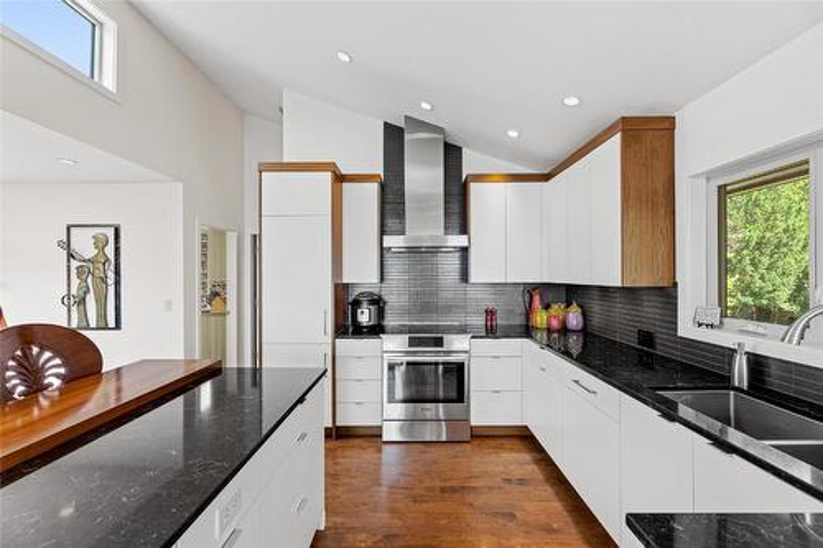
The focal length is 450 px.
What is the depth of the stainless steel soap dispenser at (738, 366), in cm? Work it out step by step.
Opposite edges: (740, 342), (740, 389)
Real size ≈ 20.0 cm
Apparent size = 389 - 342 = 47 px
Distance from the camera = focal length * real size / apparent size = 450 * 20.0 / 47 = 191.5 cm
